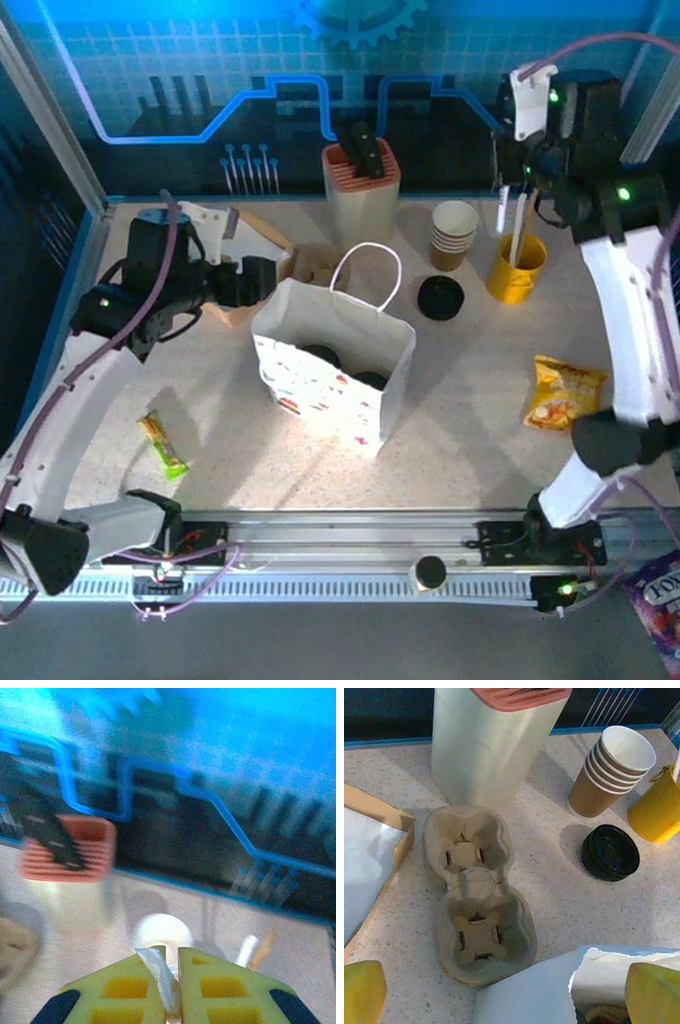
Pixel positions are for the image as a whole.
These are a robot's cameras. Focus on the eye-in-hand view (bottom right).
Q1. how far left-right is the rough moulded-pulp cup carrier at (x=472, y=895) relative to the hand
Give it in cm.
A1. 3.7 centimetres to the left

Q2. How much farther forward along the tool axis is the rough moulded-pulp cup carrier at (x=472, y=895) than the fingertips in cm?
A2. 22.2 centimetres

